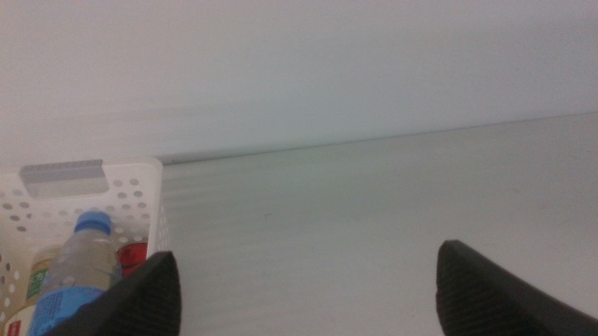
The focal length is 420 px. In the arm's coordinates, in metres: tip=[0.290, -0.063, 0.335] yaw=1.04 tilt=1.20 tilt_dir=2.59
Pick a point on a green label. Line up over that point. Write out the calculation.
Green label: pixel (34, 276)
Going straight down, the gripper lands: below the image
Error right in the image ≈ -0.261 m
Error up in the image ≈ 0.180 m
Image right, in the arm's axes = (cos(yaw), sin(yaw)) = (cos(1.04), sin(1.04)) = (0.506, 0.862)
Image up, in the arm's axes = (-sin(yaw), cos(yaw)) = (-0.862, 0.506)
Move = error right × image right + error up × image up = -0.261 × (0.506, 0.862) + 0.180 × (-0.862, 0.506) = (-0.287, -0.134) m
New position = tip + move = (0.290, -0.063) + (-0.287, -0.134) = (0.003, -0.197) m
Distance to move = √((-0.287)² + (-0.134)²) = 0.317 m
Already lined up (within 0.02 m)? 0.317 ≥ 0.02, so no
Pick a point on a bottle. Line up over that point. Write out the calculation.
Bottle: pixel (84, 273)
Going straight down, the gripper lands: below the image
Error right in the image ≈ -0.174 m
Error up in the image ≈ 0.137 m
Image right, in the arm's axes = (cos(yaw), sin(yaw)) = (cos(1.04), sin(1.04)) = (0.506, 0.862)
Image up, in the arm's axes = (-sin(yaw), cos(yaw)) = (-0.862, 0.506)
Move = error right × image right + error up × image up = -0.174 × (0.506, 0.862) + 0.137 × (-0.862, 0.506) = (-0.206, -0.081) m
New position = tip + move = (0.290, -0.063) + (-0.206, -0.081) = (0.084, -0.144) m
Distance to move = √((-0.206)² + (-0.081)²) = 0.221 m
Already lined up (within 0.02 m)? 0.221 ≥ 0.02, so no
